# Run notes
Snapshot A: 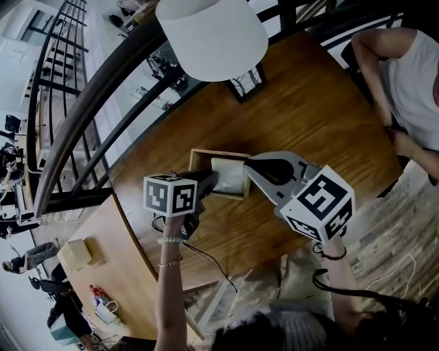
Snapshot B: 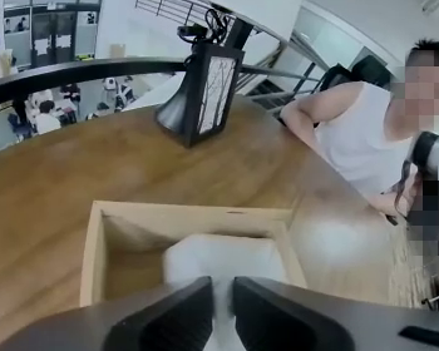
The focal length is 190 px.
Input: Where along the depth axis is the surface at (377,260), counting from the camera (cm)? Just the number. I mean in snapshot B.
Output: 30.2
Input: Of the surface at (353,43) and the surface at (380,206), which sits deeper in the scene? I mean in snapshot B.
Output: surface at (353,43)
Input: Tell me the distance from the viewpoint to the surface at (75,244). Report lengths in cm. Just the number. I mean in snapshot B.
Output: 14.4
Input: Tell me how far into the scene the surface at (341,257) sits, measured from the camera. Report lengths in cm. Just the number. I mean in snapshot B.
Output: 26.7
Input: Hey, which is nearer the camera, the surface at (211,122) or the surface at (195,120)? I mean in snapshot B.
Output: surface at (195,120)
